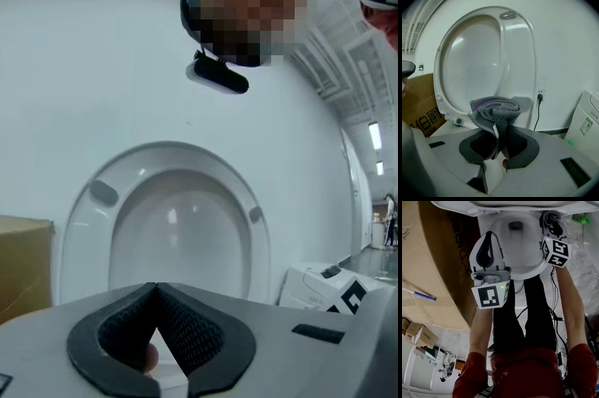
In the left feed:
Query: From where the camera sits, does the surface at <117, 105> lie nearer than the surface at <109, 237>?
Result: Nope.
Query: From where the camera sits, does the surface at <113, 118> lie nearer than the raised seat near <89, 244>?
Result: Nope.
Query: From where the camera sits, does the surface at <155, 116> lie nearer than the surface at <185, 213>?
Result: Nope.
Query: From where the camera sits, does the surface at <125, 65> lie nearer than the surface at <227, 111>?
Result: Yep.
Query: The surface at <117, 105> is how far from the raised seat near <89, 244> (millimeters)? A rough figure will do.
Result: 462 mm.
